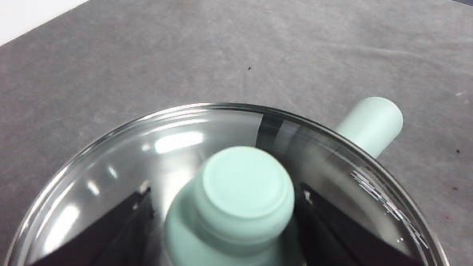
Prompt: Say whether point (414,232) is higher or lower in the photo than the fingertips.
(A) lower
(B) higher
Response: A

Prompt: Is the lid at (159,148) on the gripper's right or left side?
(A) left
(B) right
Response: A

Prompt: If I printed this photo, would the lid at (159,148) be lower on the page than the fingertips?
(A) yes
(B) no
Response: B

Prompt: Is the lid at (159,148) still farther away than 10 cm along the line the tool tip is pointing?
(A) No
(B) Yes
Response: A

